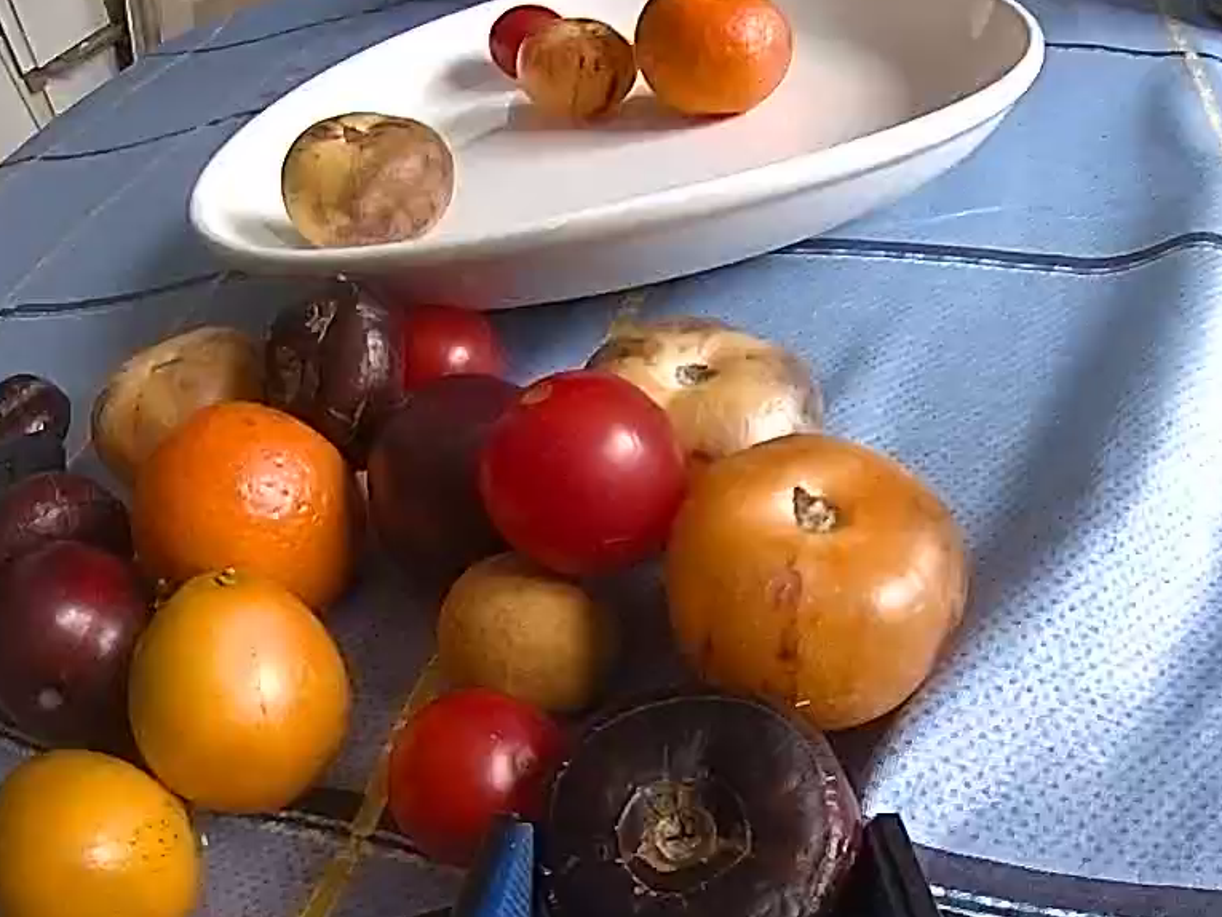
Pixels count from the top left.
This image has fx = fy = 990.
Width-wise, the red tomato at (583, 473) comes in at 0.029 m.
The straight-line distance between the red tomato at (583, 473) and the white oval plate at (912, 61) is 0.225 m.
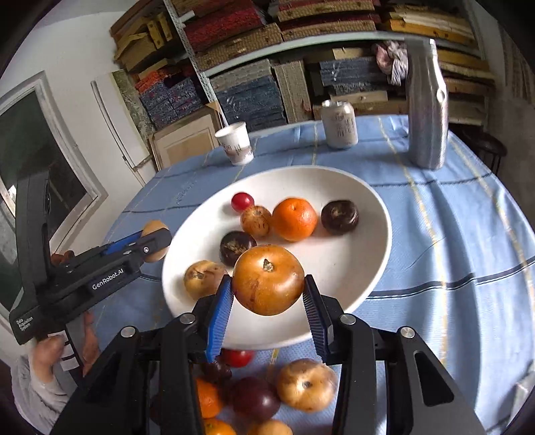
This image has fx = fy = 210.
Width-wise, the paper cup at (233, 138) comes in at 0.059 m.
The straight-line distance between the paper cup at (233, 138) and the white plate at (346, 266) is 0.344 m.
